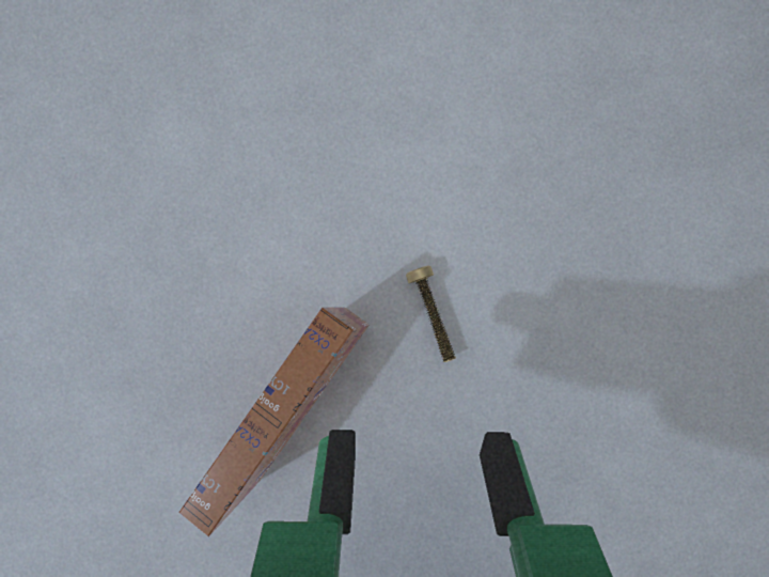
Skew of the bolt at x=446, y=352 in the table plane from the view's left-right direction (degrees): 71
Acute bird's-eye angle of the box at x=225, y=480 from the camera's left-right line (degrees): 55
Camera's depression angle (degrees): 84
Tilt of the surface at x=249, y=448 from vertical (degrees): 90
